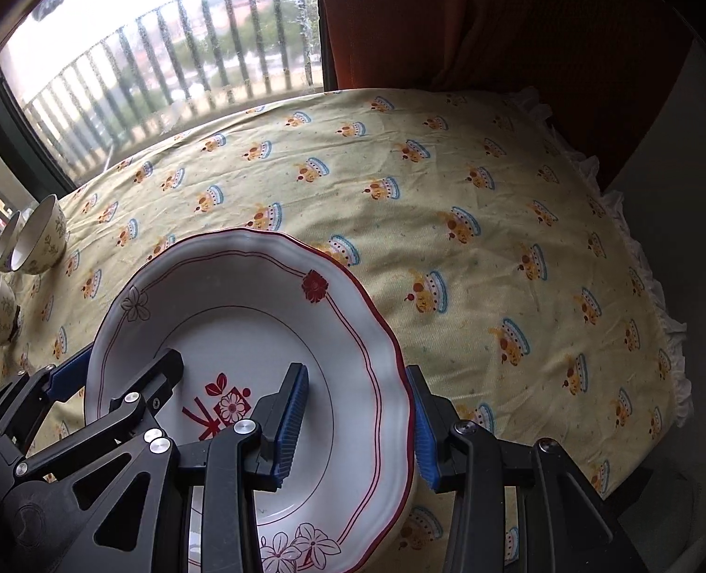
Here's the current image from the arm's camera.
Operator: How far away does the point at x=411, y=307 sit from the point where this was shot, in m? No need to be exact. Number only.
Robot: 0.22
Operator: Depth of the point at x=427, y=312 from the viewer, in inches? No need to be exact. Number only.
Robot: 9
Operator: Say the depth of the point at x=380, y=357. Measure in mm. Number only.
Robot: 103
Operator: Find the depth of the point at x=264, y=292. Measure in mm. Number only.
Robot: 132
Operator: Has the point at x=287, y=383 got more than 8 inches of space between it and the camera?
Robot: no
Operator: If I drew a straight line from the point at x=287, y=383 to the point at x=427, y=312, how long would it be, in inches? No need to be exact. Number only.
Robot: 6
